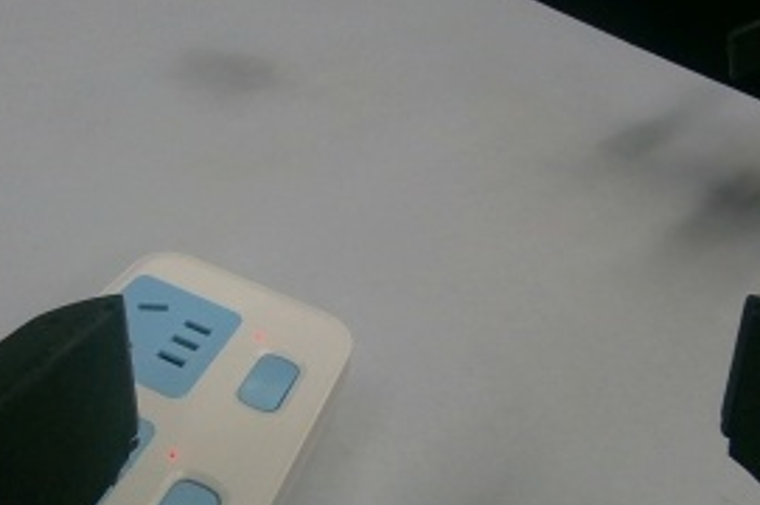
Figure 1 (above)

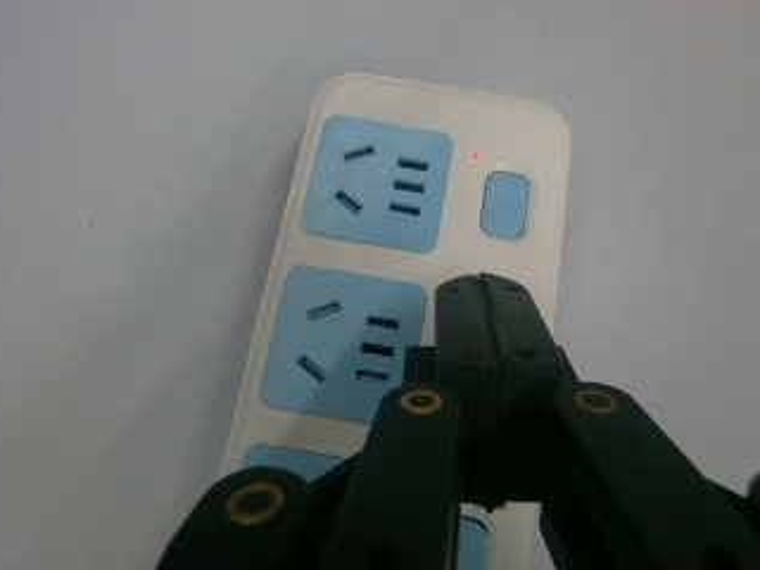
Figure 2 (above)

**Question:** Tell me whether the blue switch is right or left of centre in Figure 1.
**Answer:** left

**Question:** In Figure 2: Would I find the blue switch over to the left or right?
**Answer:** right

